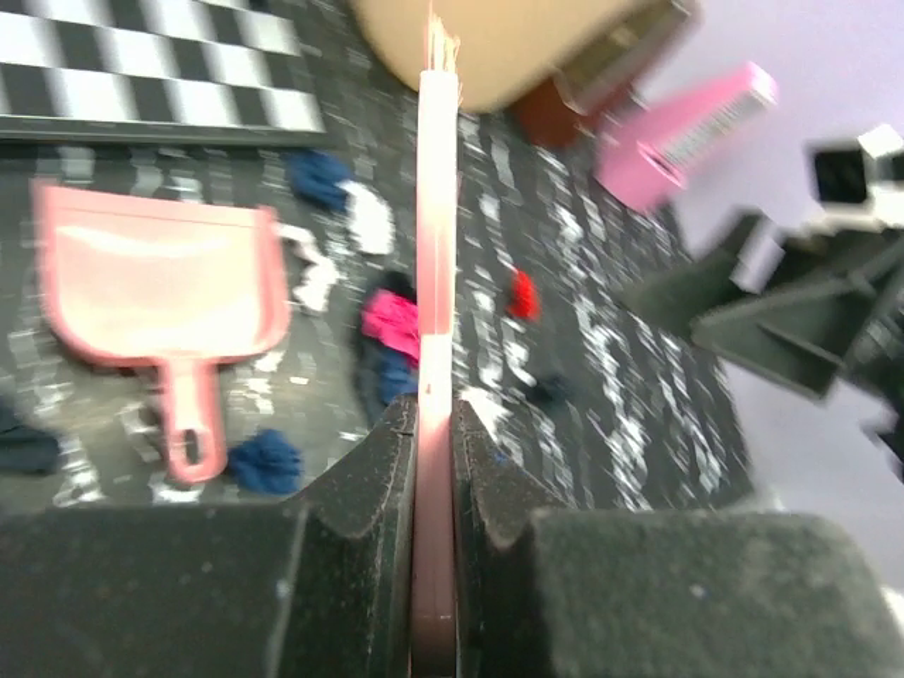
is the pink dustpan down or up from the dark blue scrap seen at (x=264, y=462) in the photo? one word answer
Up
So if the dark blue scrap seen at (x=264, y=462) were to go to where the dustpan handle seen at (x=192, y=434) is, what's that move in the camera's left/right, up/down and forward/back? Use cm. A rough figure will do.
Left 3 centimetres; up 2 centimetres; back 4 centimetres
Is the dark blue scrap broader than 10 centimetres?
No
